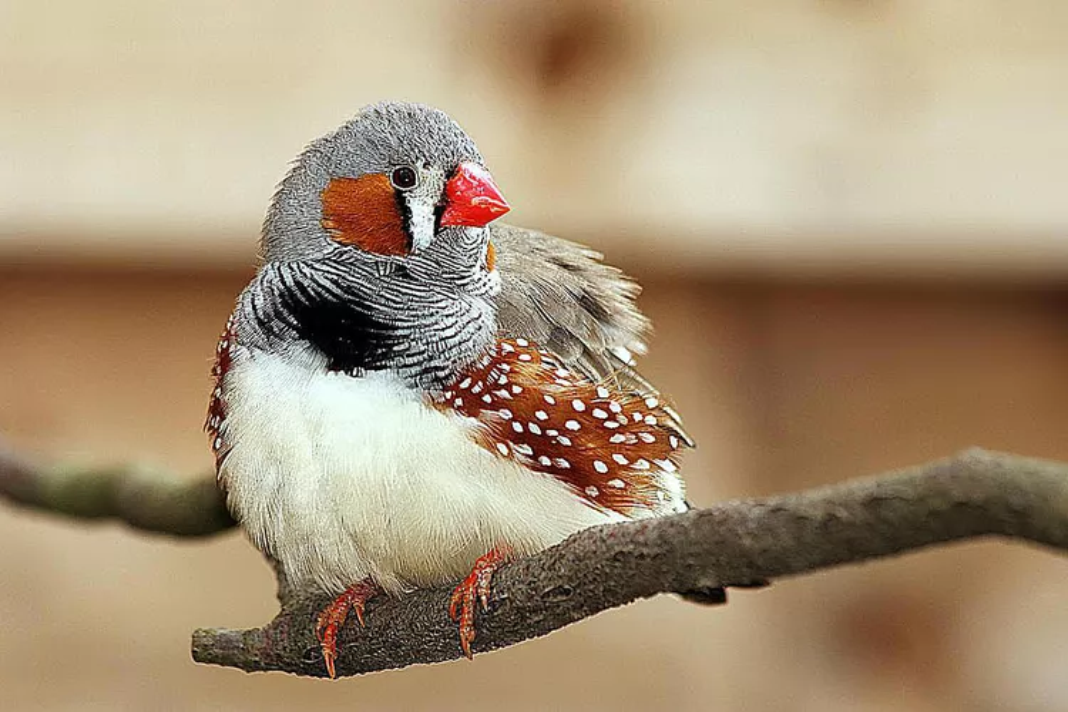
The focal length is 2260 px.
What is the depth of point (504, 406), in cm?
30.0
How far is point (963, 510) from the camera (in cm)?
20.7
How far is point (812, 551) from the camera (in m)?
0.217
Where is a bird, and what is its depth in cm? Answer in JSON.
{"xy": [427, 379], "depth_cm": 29.9}
